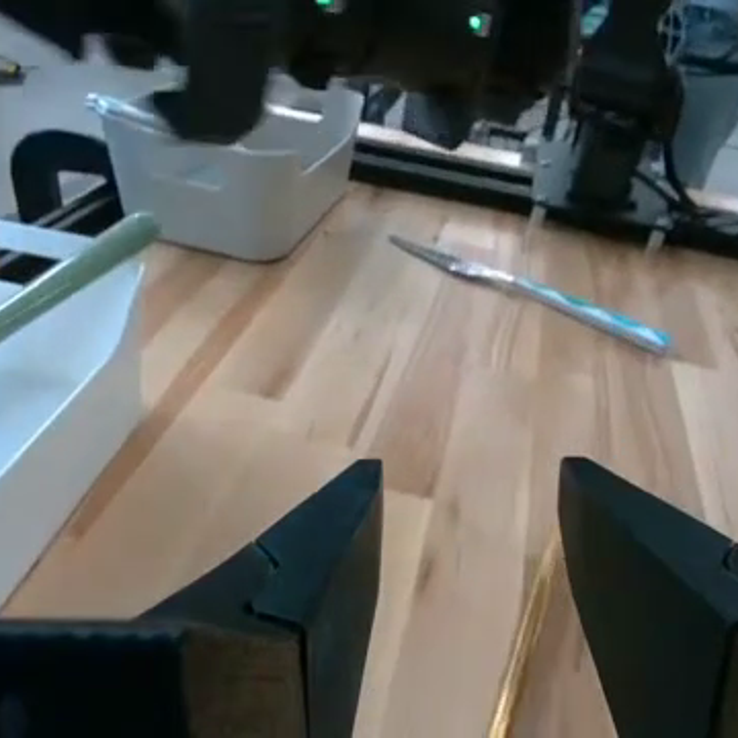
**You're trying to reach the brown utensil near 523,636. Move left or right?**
right

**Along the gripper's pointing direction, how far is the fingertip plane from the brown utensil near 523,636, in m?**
0.111

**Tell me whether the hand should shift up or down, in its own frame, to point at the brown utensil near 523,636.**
down

